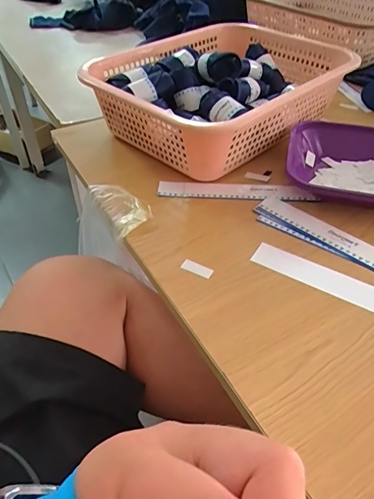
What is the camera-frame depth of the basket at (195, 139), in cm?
63.2
